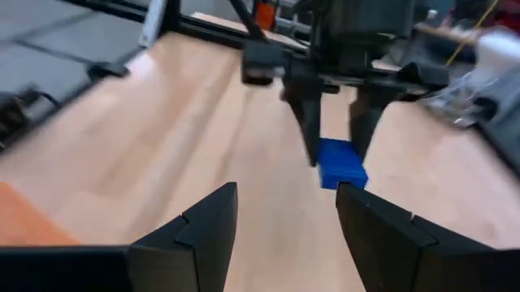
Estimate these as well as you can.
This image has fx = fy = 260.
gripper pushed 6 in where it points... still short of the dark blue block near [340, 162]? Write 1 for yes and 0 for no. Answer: 0
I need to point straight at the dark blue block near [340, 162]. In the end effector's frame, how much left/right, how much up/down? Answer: It's 54 mm to the right and 31 mm down.
